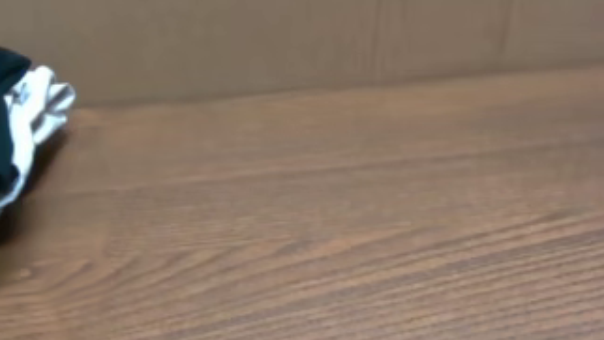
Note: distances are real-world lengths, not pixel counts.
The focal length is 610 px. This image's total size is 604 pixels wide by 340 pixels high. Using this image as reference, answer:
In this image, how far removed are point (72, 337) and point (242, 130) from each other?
273mm

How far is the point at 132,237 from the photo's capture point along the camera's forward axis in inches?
16.14

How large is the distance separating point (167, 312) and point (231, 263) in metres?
0.057

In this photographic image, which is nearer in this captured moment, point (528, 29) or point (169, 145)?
point (169, 145)

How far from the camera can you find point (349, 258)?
400mm

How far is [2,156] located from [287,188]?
214 mm

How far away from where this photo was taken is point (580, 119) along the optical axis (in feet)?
1.916

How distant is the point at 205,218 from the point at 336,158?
0.133m

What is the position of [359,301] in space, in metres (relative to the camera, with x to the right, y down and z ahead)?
(0.032, 0.077, 0.364)

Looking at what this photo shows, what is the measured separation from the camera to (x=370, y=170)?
0.498 metres

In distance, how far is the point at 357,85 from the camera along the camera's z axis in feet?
2.143

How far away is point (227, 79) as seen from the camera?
24.28 inches

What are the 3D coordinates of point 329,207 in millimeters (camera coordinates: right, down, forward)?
(18, 27, 450)

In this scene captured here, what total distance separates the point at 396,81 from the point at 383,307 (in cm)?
35.3

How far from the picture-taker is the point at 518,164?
0.512 meters

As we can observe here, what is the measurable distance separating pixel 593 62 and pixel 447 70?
17.4 centimetres

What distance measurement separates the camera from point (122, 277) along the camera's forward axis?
374 mm

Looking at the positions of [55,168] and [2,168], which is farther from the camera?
[55,168]

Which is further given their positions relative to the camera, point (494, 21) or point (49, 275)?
point (494, 21)

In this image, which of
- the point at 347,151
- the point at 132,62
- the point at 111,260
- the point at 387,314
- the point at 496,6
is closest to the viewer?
the point at 387,314

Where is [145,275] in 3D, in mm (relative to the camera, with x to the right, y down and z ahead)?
(-99, 66, 377)

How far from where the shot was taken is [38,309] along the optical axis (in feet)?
1.133

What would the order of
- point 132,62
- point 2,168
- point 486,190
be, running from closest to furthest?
point 2,168 < point 486,190 < point 132,62
